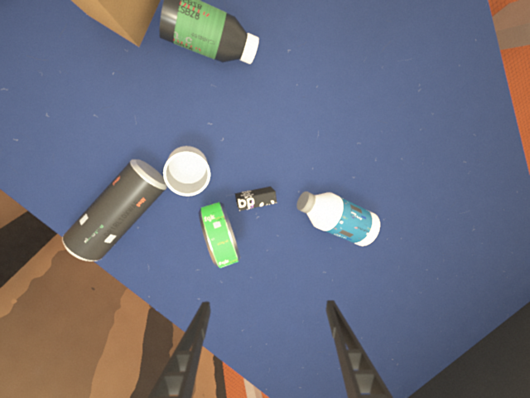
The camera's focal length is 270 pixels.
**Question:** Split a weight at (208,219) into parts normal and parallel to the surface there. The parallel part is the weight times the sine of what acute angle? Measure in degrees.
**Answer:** 58

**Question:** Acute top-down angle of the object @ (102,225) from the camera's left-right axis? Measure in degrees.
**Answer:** 45

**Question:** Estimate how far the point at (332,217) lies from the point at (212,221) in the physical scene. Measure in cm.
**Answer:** 17

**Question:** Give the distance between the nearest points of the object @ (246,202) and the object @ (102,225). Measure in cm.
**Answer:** 9

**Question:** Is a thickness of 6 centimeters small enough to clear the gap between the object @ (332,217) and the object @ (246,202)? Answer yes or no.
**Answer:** no

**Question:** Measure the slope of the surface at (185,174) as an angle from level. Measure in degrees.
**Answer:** 0

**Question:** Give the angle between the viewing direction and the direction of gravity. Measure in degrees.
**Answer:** 24

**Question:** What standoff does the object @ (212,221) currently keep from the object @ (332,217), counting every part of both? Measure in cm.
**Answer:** 10

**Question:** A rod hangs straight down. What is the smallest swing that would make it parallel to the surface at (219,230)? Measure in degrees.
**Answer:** 57

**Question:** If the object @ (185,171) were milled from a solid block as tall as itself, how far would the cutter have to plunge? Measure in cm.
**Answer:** 5

